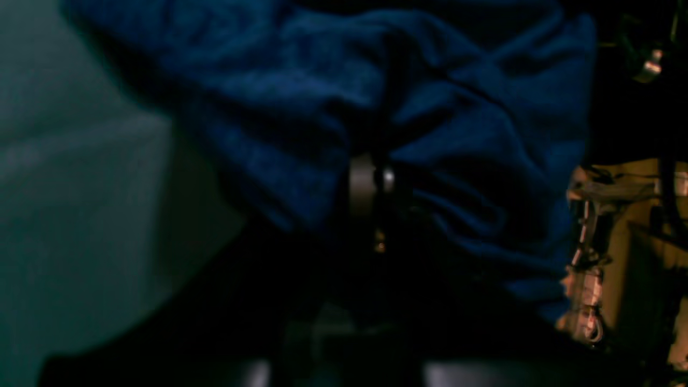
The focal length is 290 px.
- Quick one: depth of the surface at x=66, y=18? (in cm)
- 8.8 centimeters
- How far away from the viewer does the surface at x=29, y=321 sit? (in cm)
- 8.2 centimeters
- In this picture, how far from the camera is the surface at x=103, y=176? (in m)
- 0.090 meters
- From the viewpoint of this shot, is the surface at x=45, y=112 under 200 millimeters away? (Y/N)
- Y
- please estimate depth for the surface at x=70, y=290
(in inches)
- 3.4 inches
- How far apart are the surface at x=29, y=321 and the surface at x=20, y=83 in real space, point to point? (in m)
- 0.069 meters
